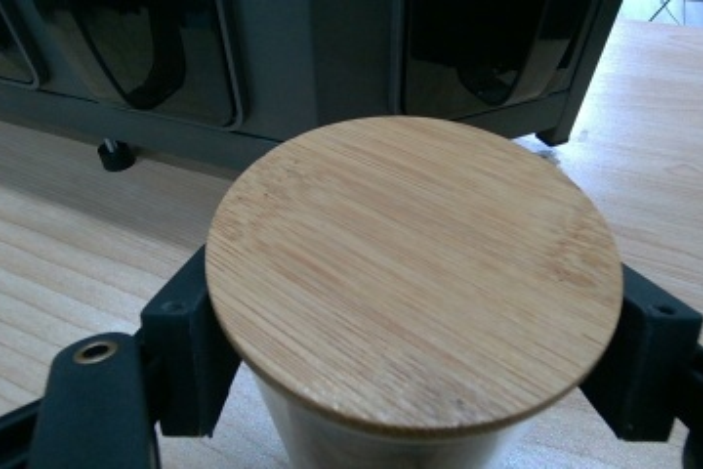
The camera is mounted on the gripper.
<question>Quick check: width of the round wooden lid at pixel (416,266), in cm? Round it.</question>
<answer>5 cm.</answer>
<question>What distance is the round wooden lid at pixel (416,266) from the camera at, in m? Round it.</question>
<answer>0.05 m.</answer>
